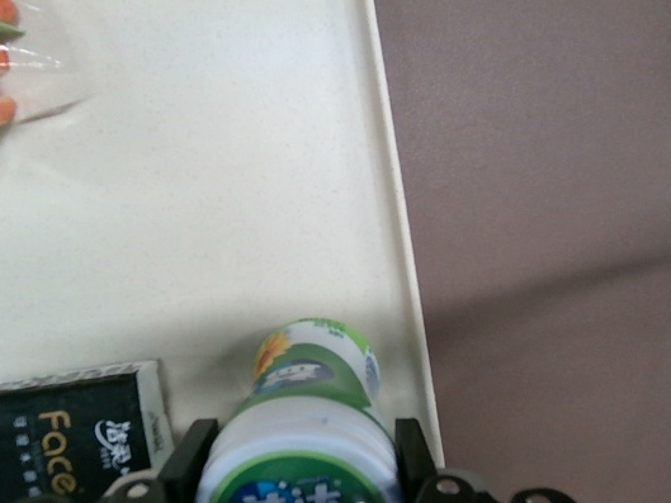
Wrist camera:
can see the cream tray	Yes
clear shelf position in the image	Not in view
dist the surface at (242, 364) to the surface at (476, 38)	6.6 inches
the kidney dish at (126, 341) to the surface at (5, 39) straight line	No kidney dish in view
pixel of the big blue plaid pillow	Not in frame
